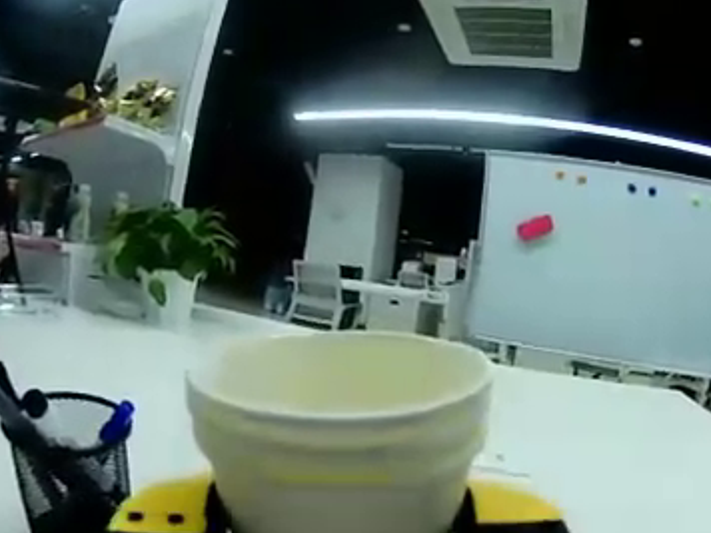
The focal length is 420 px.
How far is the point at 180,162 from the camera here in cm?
127.4

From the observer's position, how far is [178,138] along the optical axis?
124.7 centimetres

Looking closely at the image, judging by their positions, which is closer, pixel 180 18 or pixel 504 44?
pixel 180 18

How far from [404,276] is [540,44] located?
12.504 feet

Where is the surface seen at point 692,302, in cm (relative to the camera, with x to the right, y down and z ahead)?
(100.1, 9.7, 95.3)

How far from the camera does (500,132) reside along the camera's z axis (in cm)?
483.4

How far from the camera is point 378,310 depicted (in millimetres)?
3242

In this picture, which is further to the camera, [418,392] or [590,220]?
[590,220]

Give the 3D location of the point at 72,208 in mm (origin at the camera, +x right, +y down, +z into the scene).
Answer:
(-859, -184, 1068)

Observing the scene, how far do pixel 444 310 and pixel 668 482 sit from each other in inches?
131.67

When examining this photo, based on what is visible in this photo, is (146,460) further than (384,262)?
No

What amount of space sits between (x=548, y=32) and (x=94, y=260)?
2594 millimetres

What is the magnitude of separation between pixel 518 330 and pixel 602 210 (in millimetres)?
446

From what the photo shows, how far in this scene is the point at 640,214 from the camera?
1.045 m

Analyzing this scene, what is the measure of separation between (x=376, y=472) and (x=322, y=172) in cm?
613.8

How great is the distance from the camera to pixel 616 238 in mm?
1075

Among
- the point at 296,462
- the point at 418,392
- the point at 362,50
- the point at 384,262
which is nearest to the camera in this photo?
the point at 296,462

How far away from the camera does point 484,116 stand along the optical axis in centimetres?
373.8

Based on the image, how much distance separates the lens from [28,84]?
788 mm

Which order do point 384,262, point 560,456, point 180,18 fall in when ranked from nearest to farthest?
1. point 560,456
2. point 180,18
3. point 384,262

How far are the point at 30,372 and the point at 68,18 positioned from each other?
368.5 centimetres

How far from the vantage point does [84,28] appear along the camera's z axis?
8.974 ft

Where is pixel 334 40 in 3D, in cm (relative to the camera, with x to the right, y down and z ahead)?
(-15.6, -179.1, 299.6)
